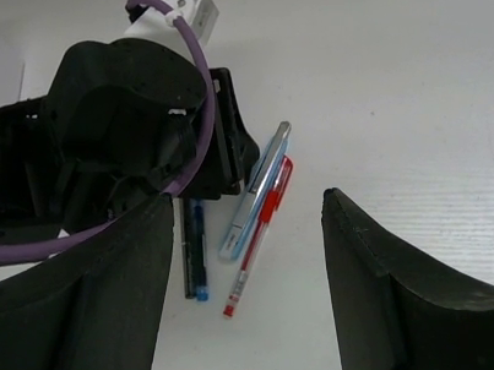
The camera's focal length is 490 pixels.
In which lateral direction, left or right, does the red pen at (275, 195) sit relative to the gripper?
Right.
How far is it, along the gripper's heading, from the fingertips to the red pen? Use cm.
~15.9 centimetres.
